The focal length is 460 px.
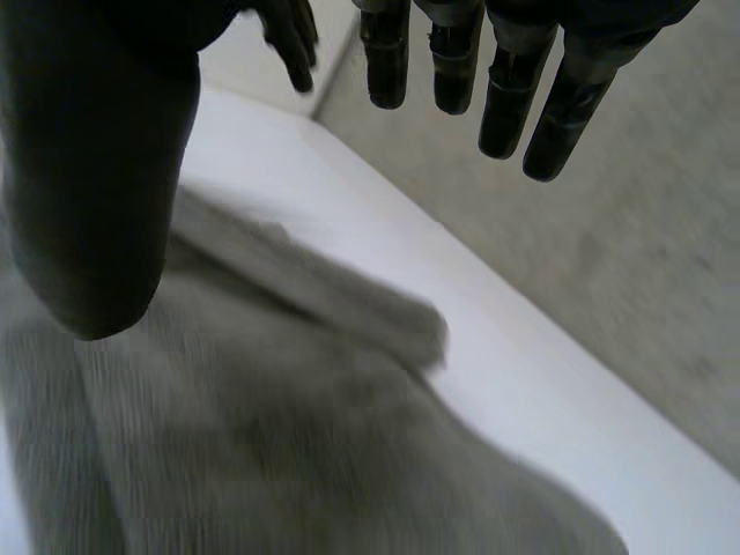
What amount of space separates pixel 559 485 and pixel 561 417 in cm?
9.7

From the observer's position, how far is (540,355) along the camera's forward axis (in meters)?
0.51

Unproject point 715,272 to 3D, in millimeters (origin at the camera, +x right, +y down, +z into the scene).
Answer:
(396, -2, 512)

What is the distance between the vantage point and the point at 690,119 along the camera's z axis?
526mm

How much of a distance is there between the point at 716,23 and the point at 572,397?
452 mm

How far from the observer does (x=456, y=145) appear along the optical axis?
2.406 ft

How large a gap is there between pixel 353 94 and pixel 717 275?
0.67 metres

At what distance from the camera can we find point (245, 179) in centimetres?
48.4

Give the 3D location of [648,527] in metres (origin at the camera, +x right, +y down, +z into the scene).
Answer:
(0.210, 0.190, 0.337)

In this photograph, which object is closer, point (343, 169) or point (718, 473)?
point (718, 473)

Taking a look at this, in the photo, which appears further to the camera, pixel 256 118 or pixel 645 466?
pixel 256 118

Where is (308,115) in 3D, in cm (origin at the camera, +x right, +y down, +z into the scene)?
(-11.8, -32.4, 92.9)

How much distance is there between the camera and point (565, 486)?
32.8cm

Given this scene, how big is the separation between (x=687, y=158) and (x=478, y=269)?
0.28 meters

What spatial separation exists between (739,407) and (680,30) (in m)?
0.44

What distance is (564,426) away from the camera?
403mm

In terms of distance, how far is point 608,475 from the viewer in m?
0.37

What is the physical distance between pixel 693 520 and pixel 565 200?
39.1cm

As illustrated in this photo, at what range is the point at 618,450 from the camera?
41.4 cm

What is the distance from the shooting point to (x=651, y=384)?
1.812 ft
